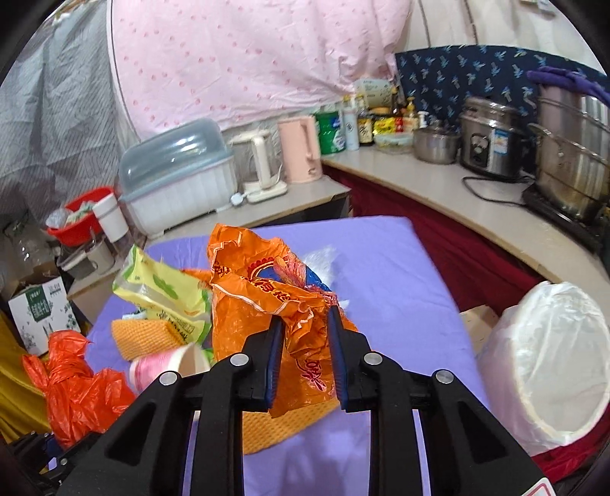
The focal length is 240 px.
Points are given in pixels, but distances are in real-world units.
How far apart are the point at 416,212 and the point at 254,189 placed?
515mm

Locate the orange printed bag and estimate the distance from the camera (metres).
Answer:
[267, 298], 0.106 metres

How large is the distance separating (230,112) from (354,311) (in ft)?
2.752

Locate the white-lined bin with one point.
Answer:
[549,366]

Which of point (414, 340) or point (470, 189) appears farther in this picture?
point (470, 189)

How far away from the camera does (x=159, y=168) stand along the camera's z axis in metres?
0.591

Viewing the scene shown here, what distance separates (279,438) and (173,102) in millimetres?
977

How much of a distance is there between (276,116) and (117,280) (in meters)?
0.873

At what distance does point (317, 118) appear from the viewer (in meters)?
0.831

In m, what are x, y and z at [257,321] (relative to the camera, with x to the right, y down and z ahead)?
(-0.024, 0.032, 0.112)

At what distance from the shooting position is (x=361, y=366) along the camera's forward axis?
7.5 centimetres

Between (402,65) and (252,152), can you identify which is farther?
(402,65)

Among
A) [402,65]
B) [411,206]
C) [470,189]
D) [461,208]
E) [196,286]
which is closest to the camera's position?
[196,286]

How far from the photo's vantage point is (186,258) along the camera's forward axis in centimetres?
47.9

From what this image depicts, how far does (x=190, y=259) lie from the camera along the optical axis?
471 mm

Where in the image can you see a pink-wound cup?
(168, 366)

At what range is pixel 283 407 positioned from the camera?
107 mm

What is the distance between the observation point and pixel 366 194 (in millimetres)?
775

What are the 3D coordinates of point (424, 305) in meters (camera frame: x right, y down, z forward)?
(0.171, 0.071, 0.306)

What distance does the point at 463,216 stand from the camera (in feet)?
1.358
